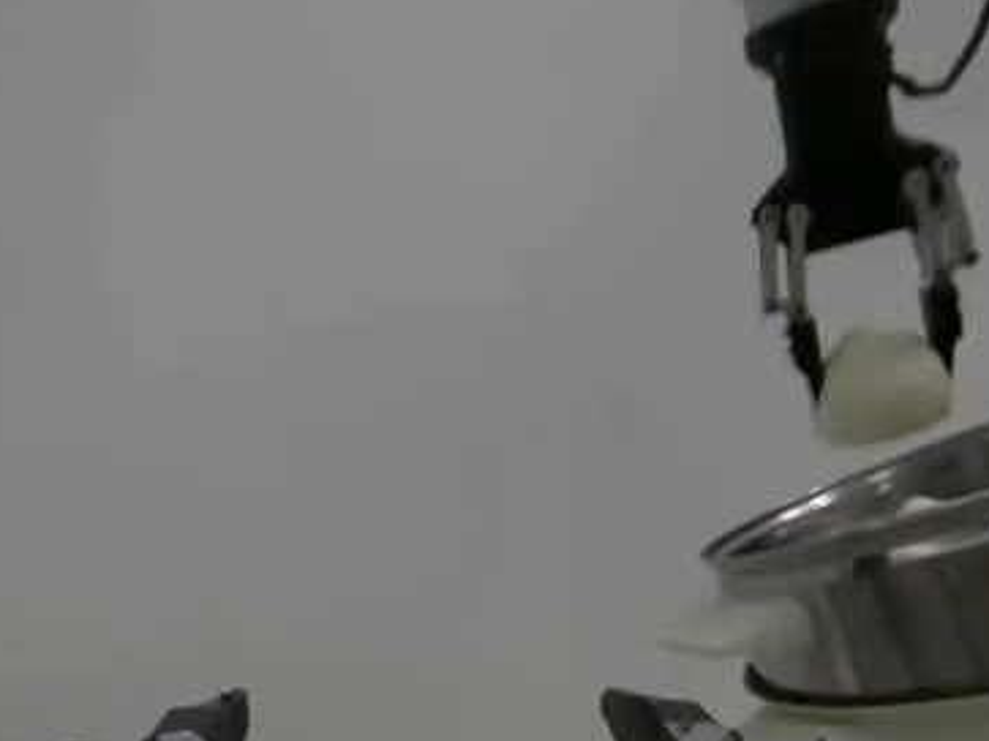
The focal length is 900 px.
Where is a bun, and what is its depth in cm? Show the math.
Location: (870, 388)
Edge pixels: (884, 328), (884, 439)
Size in the image = 439 - 328 = 111 px
True size ≈ 5.5 cm
Distance from the camera = focal length · true size / size in the image = 900 · 5.5 / 111 = 44.6 cm
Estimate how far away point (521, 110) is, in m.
0.699
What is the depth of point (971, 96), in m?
0.684
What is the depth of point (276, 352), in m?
0.718
